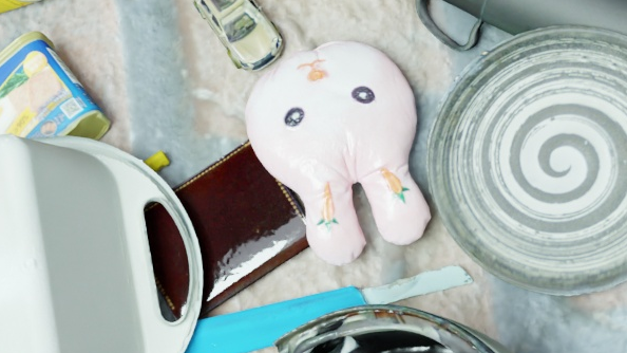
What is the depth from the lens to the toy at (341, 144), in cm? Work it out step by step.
Edge pixels: (291, 55), (358, 257)
Physical size parallel to the image plane ≈ 15.0 cm
Size in pixels = √((358 - 291)² + (257 - 55)²) = 213 px
Focal length ≈ 970 px
Depth = focal length × physical size / size in pixels = 970 × 15.0 / 213 = 68.3 cm
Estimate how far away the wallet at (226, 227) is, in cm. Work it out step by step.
Edge pixels: (159, 287), (296, 196)
Physical size parallel to the image plane ≈ 12.1 cm
Size in pixels = √((296 - 159)² + (287 - 196)²) = 164 px
Depth = focal length × physical size / size in pixels = 970 × 12.1 / 164 = 71.6 cm
